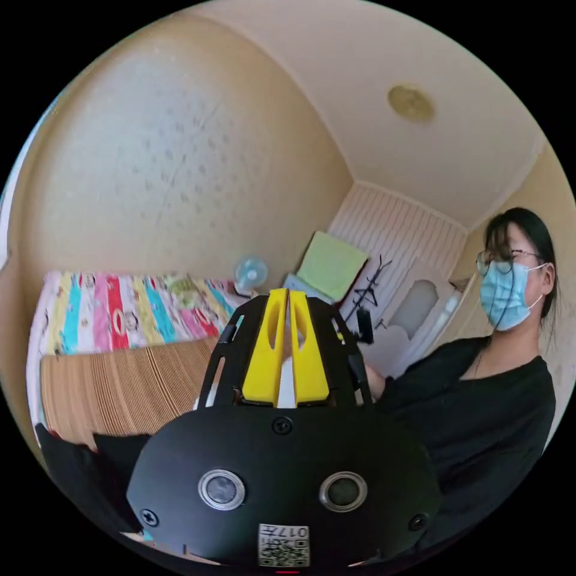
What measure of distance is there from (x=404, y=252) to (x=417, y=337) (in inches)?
48.99

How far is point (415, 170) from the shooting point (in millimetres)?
1344

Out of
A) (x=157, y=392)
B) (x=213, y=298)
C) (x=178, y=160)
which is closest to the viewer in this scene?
(x=157, y=392)

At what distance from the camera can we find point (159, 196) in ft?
2.76

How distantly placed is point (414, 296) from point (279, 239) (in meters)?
2.01

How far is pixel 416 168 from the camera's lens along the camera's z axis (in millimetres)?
1312

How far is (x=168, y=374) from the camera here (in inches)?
24.19

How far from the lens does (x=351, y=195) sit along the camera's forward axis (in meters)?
2.46

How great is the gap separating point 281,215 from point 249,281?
2.757 ft

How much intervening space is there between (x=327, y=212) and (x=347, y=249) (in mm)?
688

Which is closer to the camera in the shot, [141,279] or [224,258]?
[141,279]

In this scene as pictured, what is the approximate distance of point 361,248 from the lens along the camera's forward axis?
7.916 ft

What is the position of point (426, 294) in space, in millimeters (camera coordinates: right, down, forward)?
(1921, 2, 1920)

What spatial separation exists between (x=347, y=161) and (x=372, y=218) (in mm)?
955

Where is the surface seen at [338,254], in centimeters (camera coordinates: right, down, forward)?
(69.2, -56.8, 231.0)

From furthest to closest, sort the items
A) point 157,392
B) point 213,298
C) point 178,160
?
point 213,298
point 178,160
point 157,392

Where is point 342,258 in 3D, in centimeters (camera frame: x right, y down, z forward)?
(73.7, -49.5, 228.8)

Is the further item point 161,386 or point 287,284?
point 287,284

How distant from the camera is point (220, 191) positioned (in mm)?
1161

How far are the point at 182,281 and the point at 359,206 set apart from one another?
270.0 centimetres

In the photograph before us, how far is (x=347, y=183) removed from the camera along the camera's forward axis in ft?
7.68

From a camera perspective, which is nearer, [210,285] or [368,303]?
[210,285]

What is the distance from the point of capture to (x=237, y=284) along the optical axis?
1.79 metres
